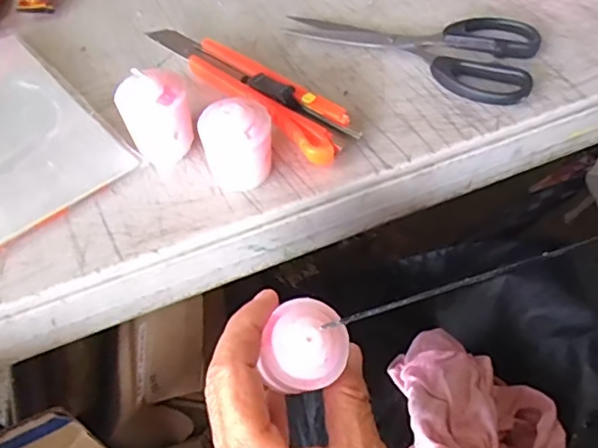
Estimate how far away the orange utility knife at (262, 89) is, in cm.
36.1
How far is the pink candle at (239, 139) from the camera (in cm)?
31.3
